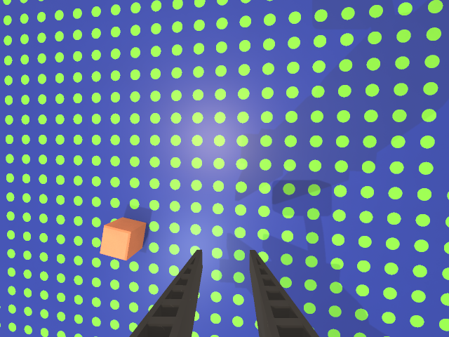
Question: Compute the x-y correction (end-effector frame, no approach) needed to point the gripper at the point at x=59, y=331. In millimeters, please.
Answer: Left by 217 millimeters, down by 160 millimeters.

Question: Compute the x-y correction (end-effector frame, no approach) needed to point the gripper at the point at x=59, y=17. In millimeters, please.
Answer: Left by 207 millimeters, up by 236 millimeters.

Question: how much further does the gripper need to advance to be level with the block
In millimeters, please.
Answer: 47 millimeters.

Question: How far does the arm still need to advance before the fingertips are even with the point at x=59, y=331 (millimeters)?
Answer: 72 millimeters.

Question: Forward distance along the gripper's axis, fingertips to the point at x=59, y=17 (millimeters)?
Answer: 123 millimeters.

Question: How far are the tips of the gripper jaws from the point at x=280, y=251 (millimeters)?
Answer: 88 millimeters.

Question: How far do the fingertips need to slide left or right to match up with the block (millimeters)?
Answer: Left by 106 millimeters.

